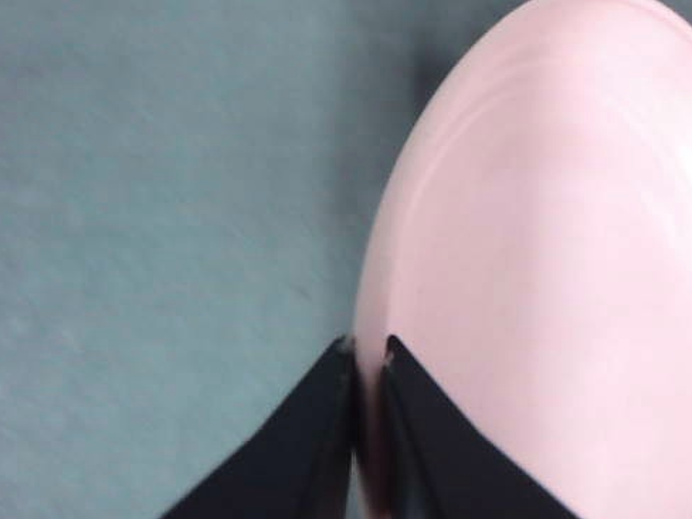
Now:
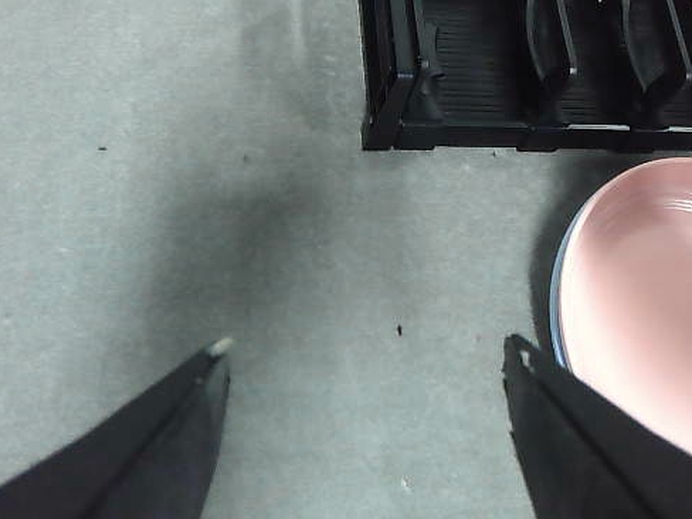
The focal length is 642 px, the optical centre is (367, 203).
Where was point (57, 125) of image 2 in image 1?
[269, 277]
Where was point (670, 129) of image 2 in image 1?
out of view
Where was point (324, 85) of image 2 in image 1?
hidden
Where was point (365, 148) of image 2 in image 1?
hidden
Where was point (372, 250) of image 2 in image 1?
hidden
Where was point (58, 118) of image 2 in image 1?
[269, 271]
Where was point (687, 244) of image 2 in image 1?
out of view
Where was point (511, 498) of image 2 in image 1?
out of view
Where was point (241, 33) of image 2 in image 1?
hidden
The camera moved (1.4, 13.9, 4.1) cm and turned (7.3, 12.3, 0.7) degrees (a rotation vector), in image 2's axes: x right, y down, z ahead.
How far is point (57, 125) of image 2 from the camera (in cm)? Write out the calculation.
In image 1: (269, 277)
Lens distortion: small
Without the rotation = (269, 277) rotated by (-7.3, -12.3, -0.7) degrees = (118, 371)
Disparity in y = 371 - 125 = 246 px
Pixels from centre = 371 - 203 = 168 px
Depth = (focal length * move down - pixels from centre * move ahead) / disparity = (642 * 13.9 - 168 * 4.1) / 246 = (8923.8 - 688.8) / 246 = 8235 / 246 = 33.5 cm
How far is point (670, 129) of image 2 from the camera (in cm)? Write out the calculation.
In image 1: out of view, so can't triangulate
Estimated depth ~ 37.9 cm
